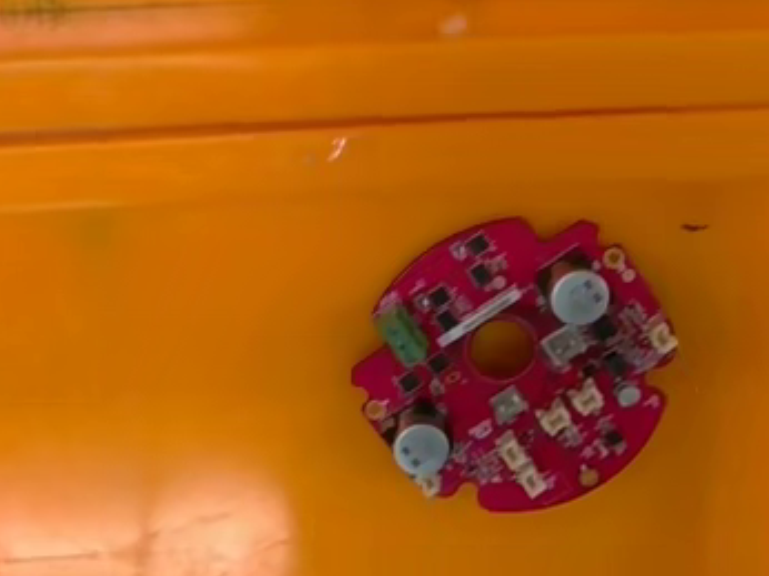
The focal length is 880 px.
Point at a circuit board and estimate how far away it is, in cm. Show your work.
Position in the image: (590, 336)
Edge pixels: (392, 446), (644, 283)
Span in pixels = √((644 - 392)² + (446 - 283)²) = 300 px
Physical span ≈ 8.8 cm
Depth = focal length × physical span / span in pixels = 880 × 8.8 / 300 = 25.8 cm
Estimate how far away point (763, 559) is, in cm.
30.0
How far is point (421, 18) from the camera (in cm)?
21.0
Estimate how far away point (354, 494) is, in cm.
28.5
